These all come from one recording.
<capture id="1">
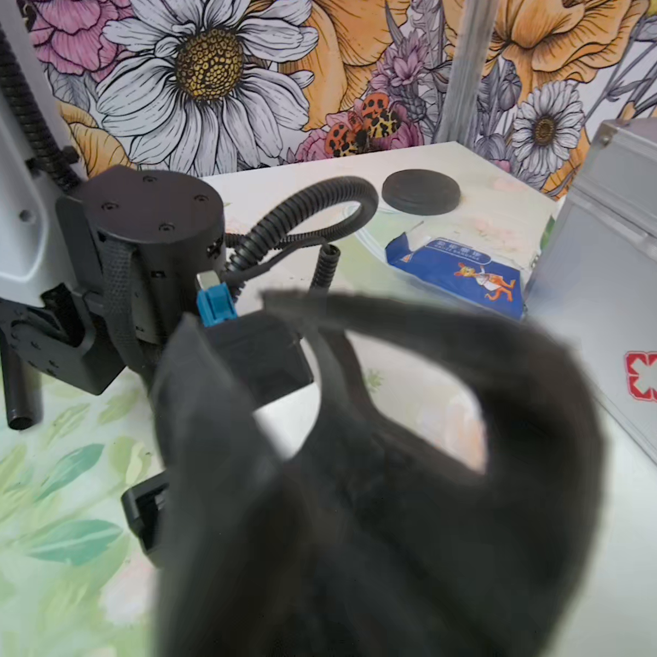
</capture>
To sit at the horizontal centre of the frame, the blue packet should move left.
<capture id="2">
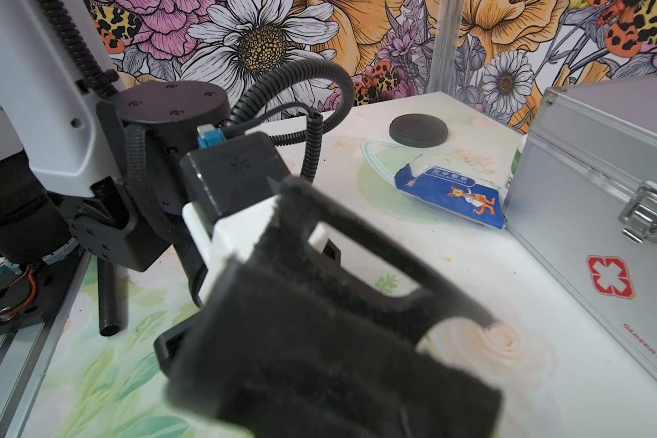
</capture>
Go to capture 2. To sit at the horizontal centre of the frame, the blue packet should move left.
